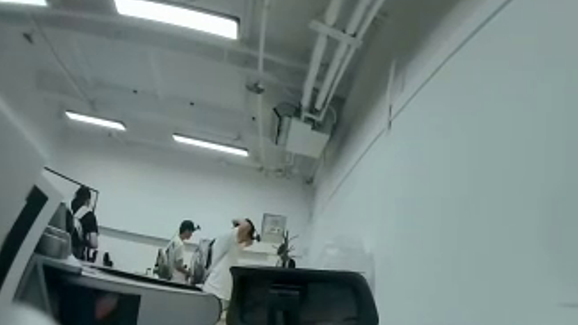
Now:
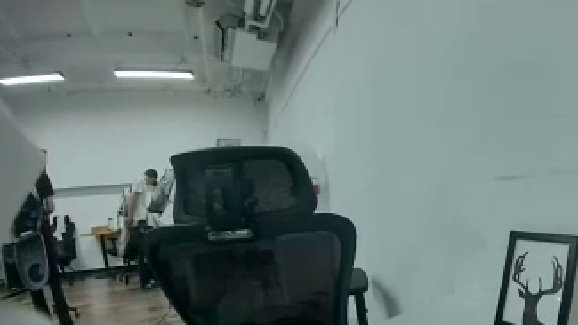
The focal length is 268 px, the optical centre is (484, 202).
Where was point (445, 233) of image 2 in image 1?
out of view
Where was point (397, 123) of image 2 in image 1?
[453, 235]
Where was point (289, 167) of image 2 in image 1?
[354, 292]
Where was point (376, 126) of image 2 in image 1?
[429, 235]
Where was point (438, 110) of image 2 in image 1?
[498, 230]
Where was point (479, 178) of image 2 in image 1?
[544, 304]
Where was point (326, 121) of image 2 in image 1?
[376, 219]
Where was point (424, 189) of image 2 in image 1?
[482, 307]
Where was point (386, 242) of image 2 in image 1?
out of view
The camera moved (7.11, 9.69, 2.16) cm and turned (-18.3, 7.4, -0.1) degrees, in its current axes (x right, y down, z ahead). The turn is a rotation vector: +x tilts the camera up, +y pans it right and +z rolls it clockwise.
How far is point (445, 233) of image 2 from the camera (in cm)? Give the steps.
Same point in image 1: out of view, so can't triangulate
Estimated depth ≈ 73.7 cm
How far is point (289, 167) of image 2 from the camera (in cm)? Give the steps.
Same point in image 1: (354, 292)
Lens distortion: too large to triangulate
Estimated depth ≈ 51.2 cm
